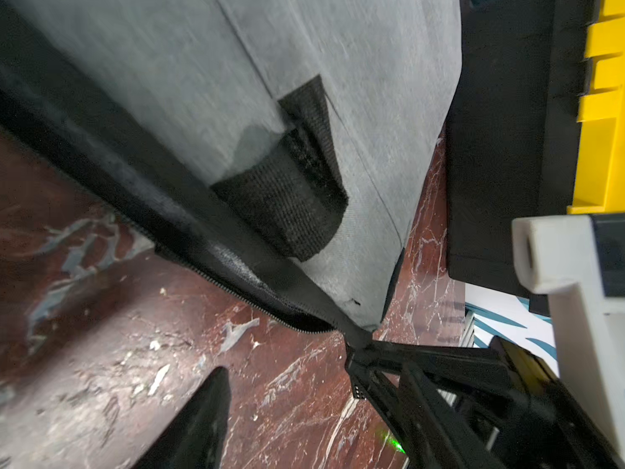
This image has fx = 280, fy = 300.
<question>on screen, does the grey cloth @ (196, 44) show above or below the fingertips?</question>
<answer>above</answer>
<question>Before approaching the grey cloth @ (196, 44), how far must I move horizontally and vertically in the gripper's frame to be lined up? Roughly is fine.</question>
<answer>left by 33mm, up by 93mm</answer>
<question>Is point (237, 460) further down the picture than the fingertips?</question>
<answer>yes</answer>
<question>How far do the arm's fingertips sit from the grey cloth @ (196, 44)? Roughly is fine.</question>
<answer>103mm</answer>
